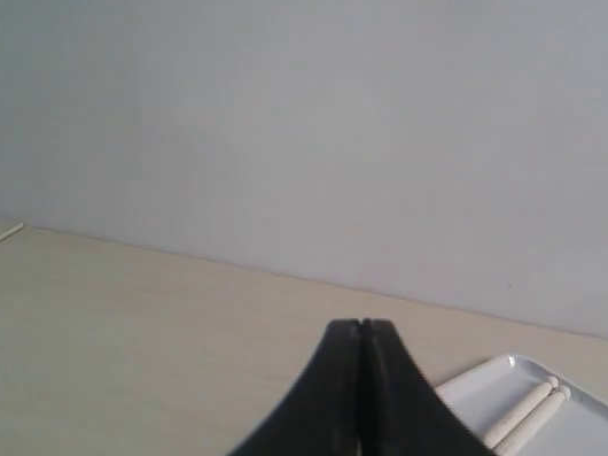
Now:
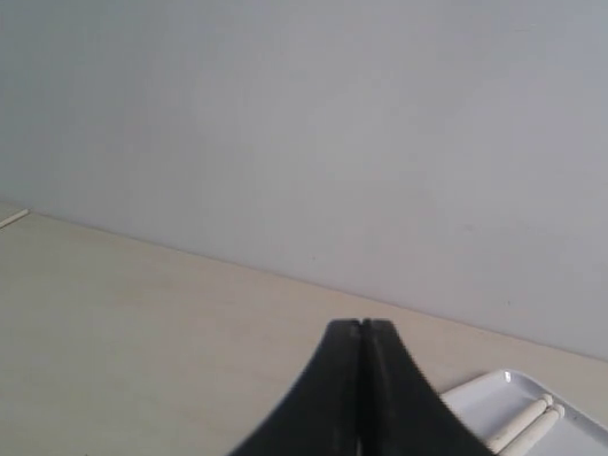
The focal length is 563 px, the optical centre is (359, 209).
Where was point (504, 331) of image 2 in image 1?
[506, 316]
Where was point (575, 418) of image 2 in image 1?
[581, 398]
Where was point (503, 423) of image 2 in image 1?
[508, 407]
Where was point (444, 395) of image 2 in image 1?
[448, 385]
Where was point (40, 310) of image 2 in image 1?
[41, 322]
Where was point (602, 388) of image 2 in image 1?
[607, 367]
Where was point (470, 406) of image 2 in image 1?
[476, 391]
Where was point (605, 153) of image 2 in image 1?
[596, 132]
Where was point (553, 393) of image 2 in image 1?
[558, 375]
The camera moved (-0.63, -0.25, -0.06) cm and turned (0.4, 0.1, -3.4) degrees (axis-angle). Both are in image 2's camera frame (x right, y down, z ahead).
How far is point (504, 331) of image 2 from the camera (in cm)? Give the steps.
Same point in image 1: (506, 316)
Lens distortion: small
Without the rotation = (506, 316) rotated by (-0.4, -0.1, 3.4) degrees = (498, 329)
Parallax in x = 498 − 504 = -6 px, too small to triangulate
Estimated depth ≈ 73.1 cm
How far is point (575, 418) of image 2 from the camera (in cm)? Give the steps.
Same point in image 1: (581, 398)
Lens distortion: small
Without the rotation = (581, 398) rotated by (-0.4, -0.1, 3.4) degrees = (569, 415)
Parallax in x = 569 − 575 = -6 px, too small to triangulate
Estimated depth ≈ 57.7 cm
